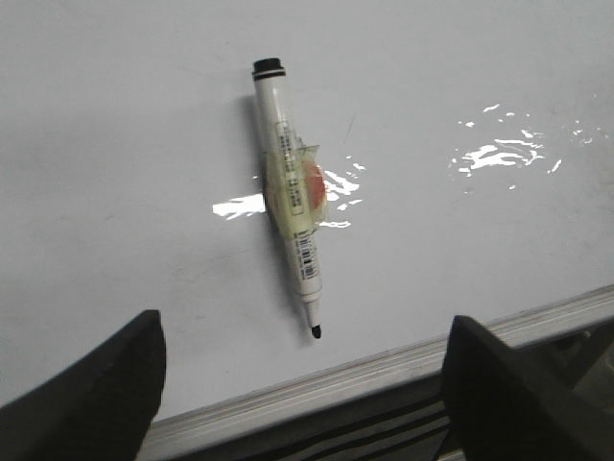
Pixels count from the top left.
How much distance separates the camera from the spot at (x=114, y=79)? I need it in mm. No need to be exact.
approx. 221 millimetres
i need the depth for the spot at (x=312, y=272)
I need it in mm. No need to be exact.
approx. 231 millimetres
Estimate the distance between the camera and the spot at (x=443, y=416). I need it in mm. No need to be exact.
approx. 444 millimetres
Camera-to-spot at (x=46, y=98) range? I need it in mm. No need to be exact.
approx. 215 millimetres
